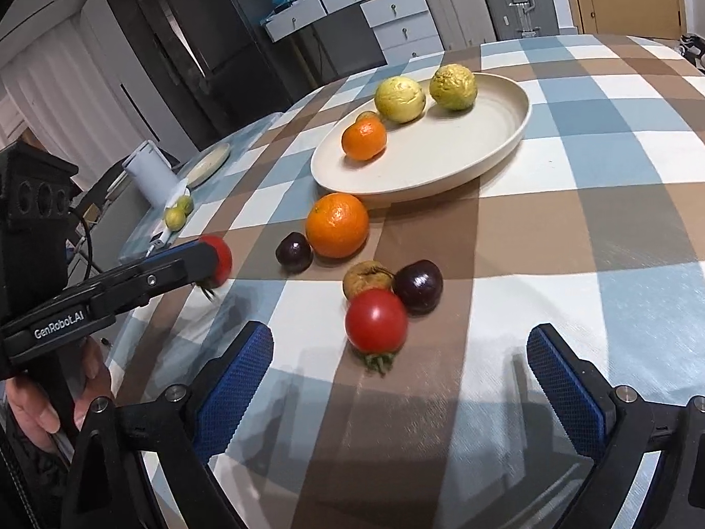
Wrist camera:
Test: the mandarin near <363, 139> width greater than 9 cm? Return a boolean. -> False
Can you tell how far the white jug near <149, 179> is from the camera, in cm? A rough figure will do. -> The distance between the lens and the white jug near <149, 179> is 82 cm.
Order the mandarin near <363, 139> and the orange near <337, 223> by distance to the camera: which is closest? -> Comparing the mandarin near <363, 139> and the orange near <337, 223>, the smaller distance from the camera belongs to the orange.
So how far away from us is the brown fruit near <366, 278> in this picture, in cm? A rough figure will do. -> The estimated depth of the brown fruit near <366, 278> from the camera is 16 cm.
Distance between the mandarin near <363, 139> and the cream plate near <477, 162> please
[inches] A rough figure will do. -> The mandarin near <363, 139> and the cream plate near <477, 162> sit about 5 in from each other.
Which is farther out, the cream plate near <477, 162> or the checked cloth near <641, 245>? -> Of the cream plate near <477, 162> and the checked cloth near <641, 245>, the one with the larger depth is the cream plate.
